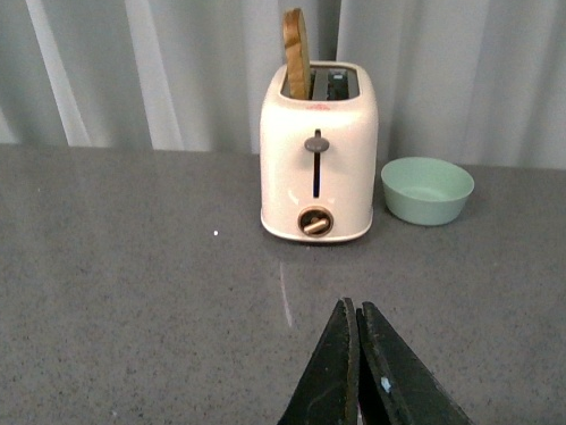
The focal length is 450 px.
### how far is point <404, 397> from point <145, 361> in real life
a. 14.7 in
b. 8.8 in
a. 14.7 in

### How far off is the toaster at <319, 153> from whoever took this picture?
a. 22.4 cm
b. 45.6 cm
b. 45.6 cm

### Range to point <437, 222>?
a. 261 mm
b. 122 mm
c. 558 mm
c. 558 mm

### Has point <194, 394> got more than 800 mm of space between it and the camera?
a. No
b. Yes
a. No

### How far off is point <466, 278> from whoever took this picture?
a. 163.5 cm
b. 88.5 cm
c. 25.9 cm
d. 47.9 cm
d. 47.9 cm

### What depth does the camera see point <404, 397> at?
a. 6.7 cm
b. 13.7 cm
a. 6.7 cm

